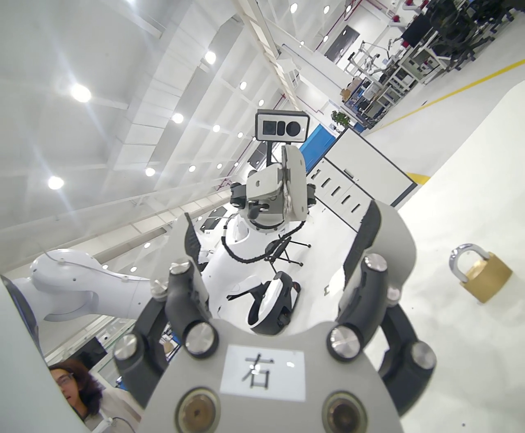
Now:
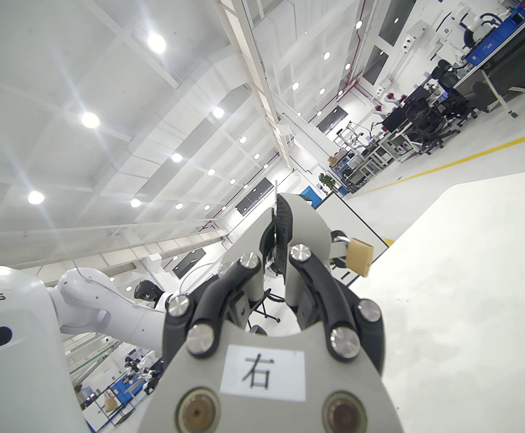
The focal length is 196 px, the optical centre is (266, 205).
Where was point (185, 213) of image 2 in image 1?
[200, 175]
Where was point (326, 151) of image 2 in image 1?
[337, 84]
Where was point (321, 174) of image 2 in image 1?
[334, 112]
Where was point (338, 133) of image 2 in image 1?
[349, 58]
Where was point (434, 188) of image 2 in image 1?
[468, 109]
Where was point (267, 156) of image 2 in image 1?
[272, 101]
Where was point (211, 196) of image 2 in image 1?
[221, 154]
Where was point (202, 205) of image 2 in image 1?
[214, 164]
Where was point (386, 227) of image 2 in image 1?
[411, 161]
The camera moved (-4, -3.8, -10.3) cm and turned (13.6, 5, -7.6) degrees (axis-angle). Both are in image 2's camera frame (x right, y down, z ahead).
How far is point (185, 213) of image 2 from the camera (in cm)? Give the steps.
Same point in image 1: (200, 175)
Lens distortion: small
With the camera's turn undone = (200, 175) rotated by (-13.6, -5, 7.6) degrees = (183, 212)
Shift in x = 183 − 185 = -2 px, too small to triangulate
Depth ≈ 572.8 cm
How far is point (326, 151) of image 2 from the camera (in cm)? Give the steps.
Same point in image 1: (337, 84)
Lens distortion: small
With the camera's turn undone = (337, 84) rotated by (-13.6, -5, 7.6) degrees = (323, 151)
Shift in x = 323 − 326 = -3 px, too small to triangulate
Depth ≈ 520.8 cm
